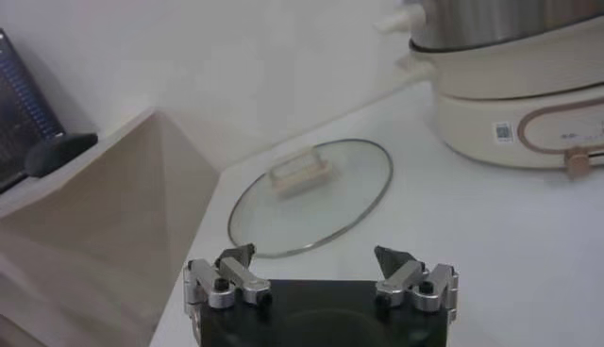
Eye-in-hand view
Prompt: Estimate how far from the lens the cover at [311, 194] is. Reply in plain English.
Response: The range from the camera to the cover at [311, 194] is 0.482 m.

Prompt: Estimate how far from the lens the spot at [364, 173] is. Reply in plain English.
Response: The range from the camera to the spot at [364, 173] is 0.468 m.

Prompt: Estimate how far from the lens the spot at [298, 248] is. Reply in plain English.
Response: The range from the camera to the spot at [298, 248] is 0.393 m.

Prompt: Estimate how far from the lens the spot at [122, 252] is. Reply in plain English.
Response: The range from the camera to the spot at [122, 252] is 0.875 m.

